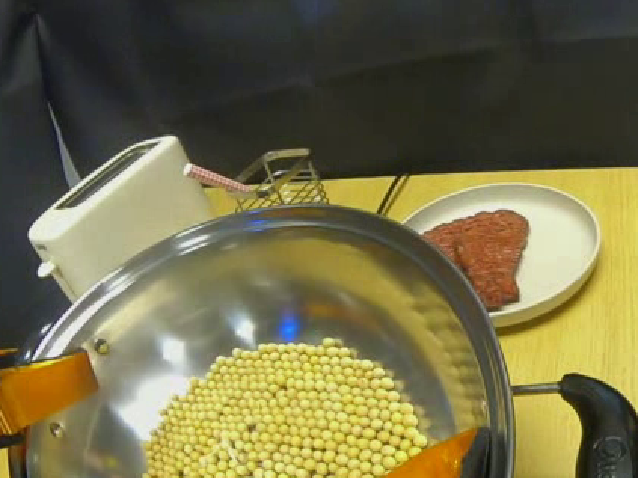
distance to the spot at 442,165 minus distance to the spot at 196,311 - 347 mm
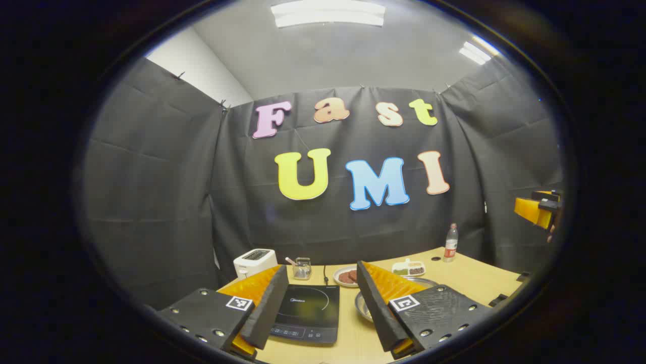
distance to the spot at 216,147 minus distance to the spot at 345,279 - 416 mm
